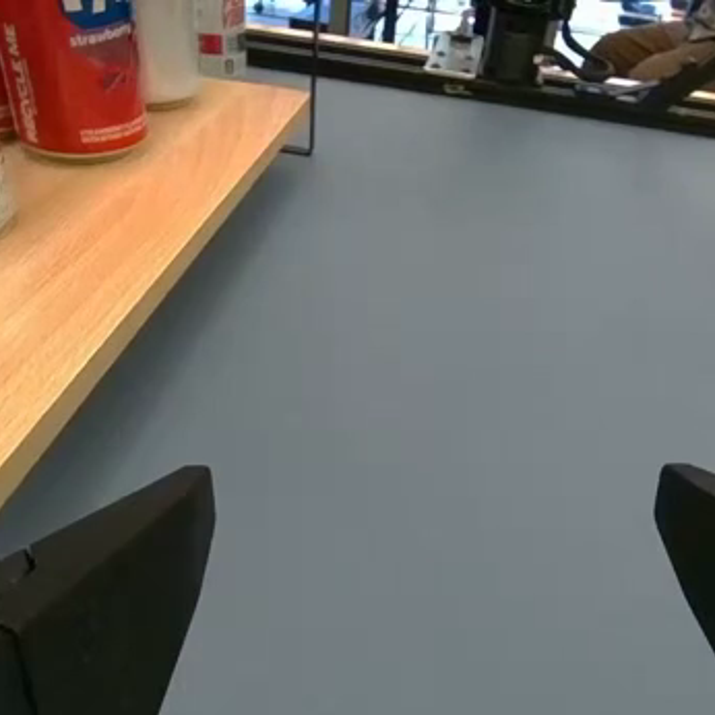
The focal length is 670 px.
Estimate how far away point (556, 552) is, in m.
0.244
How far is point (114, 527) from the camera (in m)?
0.080
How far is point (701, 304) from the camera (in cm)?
40.1
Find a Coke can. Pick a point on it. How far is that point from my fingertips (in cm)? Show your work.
Where the fingertips would meet: at (436, 495), depth ~ 11.0 cm
Coke can: at (67, 40), depth ~ 31.6 cm
Forward = object depth - fingertip depth = 31.6 - 11.0 = 20.6 cm
Right of the fingertips ~ -15.7 cm
Down from the fingertips ~ -18.1 cm
Straight-line distance = sqrt(forward**2 + right**2 + down**2) = sqrt(20.6**2 + (-15.7)**2 + (-18.1)**2) = 31.6 cm
